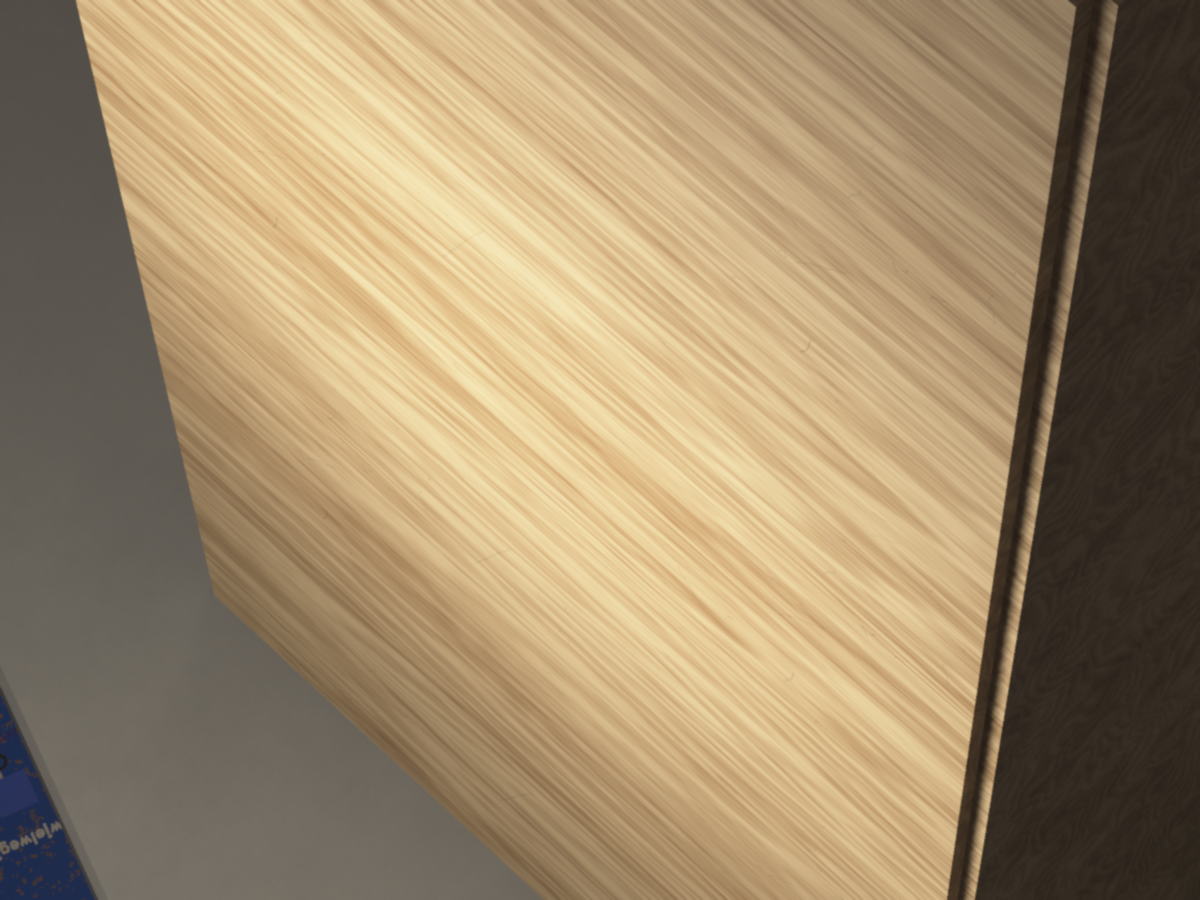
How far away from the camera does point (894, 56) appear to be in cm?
62.5

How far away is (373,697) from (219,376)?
12.4cm

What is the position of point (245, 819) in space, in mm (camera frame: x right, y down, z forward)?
(-84, 88, 1113)

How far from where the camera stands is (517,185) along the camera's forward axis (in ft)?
2.530

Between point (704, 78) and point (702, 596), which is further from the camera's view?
point (702, 596)

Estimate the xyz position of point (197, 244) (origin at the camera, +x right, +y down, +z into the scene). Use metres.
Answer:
(-0.080, -0.041, 0.936)

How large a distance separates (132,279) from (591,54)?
484 millimetres

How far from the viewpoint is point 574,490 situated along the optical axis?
2.833 feet

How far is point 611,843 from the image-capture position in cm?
102.1

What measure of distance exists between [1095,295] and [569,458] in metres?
0.213

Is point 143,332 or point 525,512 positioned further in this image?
point 143,332

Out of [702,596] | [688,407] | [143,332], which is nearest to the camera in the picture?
[688,407]

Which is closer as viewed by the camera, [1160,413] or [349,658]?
[1160,413]

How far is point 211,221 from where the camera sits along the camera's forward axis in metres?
0.918

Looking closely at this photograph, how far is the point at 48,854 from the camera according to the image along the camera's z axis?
190.5 centimetres

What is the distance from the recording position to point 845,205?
0.673 m

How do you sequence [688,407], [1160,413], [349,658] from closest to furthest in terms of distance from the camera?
[1160,413], [688,407], [349,658]

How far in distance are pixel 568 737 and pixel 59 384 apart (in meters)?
0.231

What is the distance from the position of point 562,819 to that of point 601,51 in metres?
0.365

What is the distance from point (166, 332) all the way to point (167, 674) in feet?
0.496

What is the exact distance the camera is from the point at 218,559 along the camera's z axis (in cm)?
110.9

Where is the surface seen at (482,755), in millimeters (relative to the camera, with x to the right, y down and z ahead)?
(-26, 69, 1051)

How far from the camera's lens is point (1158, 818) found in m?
0.953
